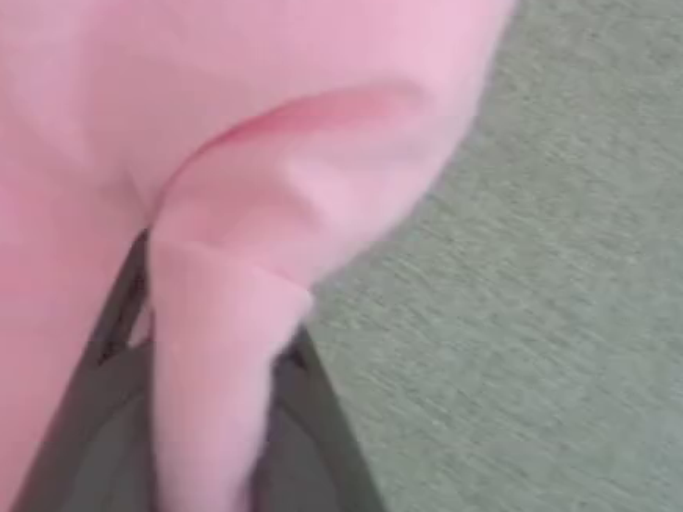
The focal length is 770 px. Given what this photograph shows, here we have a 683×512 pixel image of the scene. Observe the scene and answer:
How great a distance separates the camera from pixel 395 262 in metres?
0.166

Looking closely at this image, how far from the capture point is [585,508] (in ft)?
0.577

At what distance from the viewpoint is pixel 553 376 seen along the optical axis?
17.5 cm

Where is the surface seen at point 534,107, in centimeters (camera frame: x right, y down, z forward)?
(4.1, -3.3, 17.9)

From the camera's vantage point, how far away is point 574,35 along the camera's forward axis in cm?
18.5

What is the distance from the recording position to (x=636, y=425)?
0.181 meters

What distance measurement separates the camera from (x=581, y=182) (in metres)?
0.181

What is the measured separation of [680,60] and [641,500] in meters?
0.098

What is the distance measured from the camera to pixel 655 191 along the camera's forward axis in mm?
188

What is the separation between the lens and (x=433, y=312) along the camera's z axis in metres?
0.167

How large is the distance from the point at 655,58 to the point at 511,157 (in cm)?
4.5

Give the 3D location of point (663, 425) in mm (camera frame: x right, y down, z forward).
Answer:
(65, 35, 183)

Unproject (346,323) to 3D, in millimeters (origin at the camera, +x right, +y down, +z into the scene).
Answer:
(1, 13, 161)

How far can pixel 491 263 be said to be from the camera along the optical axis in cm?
17.2
